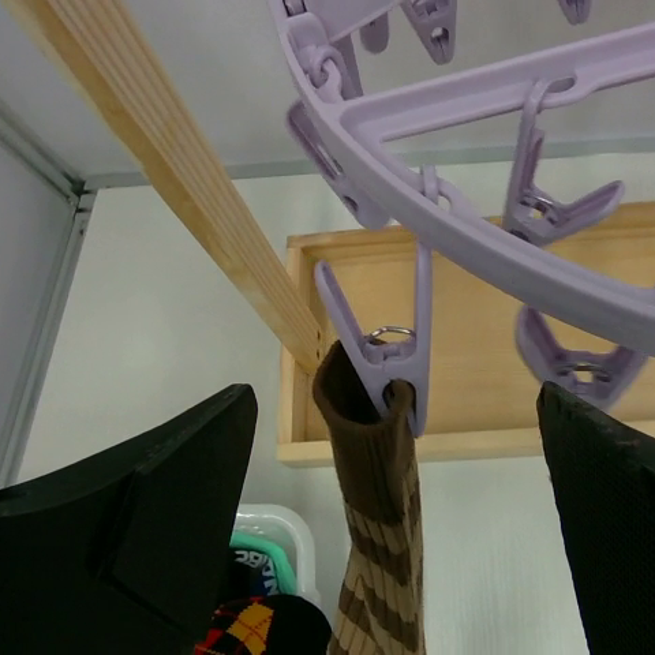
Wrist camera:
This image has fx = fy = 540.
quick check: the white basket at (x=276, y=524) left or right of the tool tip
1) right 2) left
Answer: 2
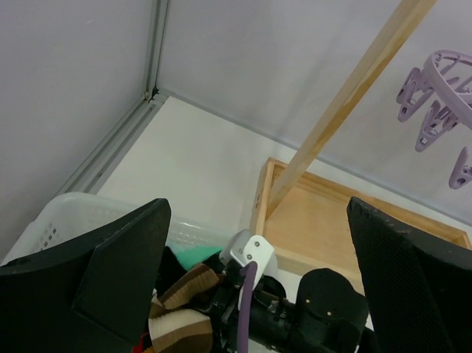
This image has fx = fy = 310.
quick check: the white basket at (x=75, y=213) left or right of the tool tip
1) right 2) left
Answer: 2
